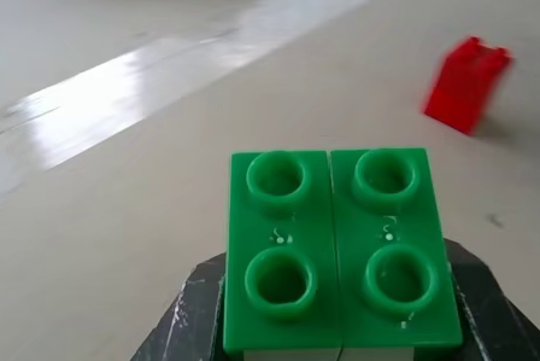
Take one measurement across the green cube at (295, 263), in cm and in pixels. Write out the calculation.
Actual size ~ 1.6 cm
Opposite edges: (227, 266), (335, 262)
Size in pixels = sqrt((335 - 227)**2 + (266 - 262)**2) = 108 px
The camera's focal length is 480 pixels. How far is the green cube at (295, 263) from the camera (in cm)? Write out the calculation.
Distance from the camera = focal length * actual size / size in pixels = 480 * 1.6 / 108 = 7.1 cm
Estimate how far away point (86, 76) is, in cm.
26.4
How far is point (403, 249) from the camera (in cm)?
7.0
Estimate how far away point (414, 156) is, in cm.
7.9
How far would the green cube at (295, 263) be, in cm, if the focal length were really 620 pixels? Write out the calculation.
Distance from the camera = focal length * actual size / size in pixels = 620 * 1.6 / 108 = 9.2 cm
